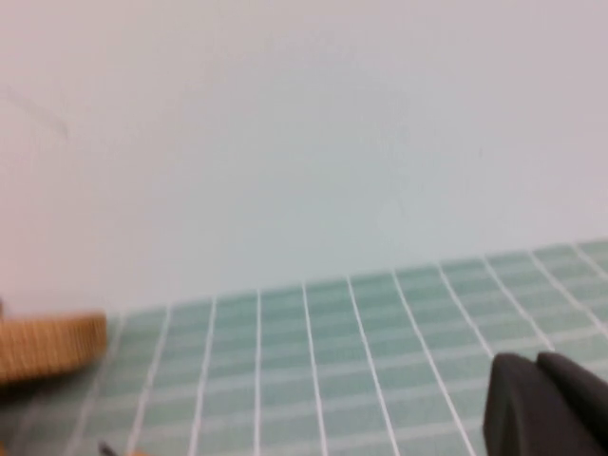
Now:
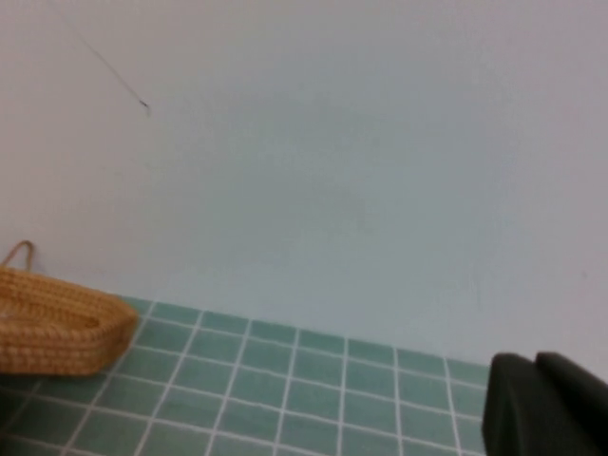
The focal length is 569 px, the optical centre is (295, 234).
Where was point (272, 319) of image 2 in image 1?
[233, 295]
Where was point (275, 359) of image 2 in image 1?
[244, 323]
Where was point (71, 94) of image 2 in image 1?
out of view
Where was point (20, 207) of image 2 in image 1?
out of view
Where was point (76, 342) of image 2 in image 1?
[55, 346]
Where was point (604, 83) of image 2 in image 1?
out of view
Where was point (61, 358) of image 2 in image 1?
[45, 362]
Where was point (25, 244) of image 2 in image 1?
out of view
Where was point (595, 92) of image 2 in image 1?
out of view
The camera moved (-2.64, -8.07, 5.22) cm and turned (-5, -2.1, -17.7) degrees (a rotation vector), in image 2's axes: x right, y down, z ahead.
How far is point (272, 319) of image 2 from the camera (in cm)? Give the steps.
In image 1: (233, 295)
Lens distortion: small
With the camera's turn undone = (233, 295) rotated by (5, 2.1, 17.7) degrees = (246, 227)
Parallax in y = 227 - 319 = -92 px
Pixels from centre = 227 - 234 = -7 px
Depth = (focal length · move down - pixels from centre · move ahead) / parallax = (569 · (-8.07) - (-7) · 5.22) / (-92) = (-4591.83 - (-36.54)) / (-92) = -4555.29 / (-92) = 49.5 cm
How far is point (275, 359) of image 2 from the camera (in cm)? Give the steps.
In image 1: (244, 323)
Lens distortion: small
With the camera's turn undone = (244, 323) rotated by (5, 2.1, 17.7) degrees = (248, 257)
Parallax in y = 257 - 359 = -102 px
Pixels from centre = 257 - 234 = 23 px
Depth = (focal length · move down - pixels from centre · move ahead) / parallax = (569 · (-8.07) - 23 · 5.22) / (-102) = (-4591.83 - 120.06) / (-102) = -4711.89 / (-102) = 46.2 cm
